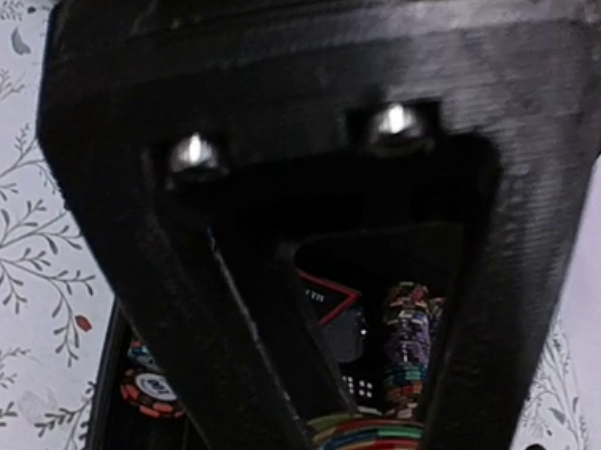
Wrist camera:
### Depth check: which is nearer the camera, the surface at (552, 75) or the surface at (425, 282)?
The surface at (552, 75) is in front.

### Less than 100 cm from the camera: is that where the surface at (574, 414) is?
Yep.

### Give the depth of the surface at (592, 217) relative to the camera.
I'd say 62.4 cm.

### Less than 3 cm between the lens and the surface at (226, 99)?
Nope.

### Estimate the distance from the camera to the surface at (395, 23).
Approximately 4.7 cm.

### From the camera, how far is the surface at (96, 309)?
Its depth is about 31.6 cm.

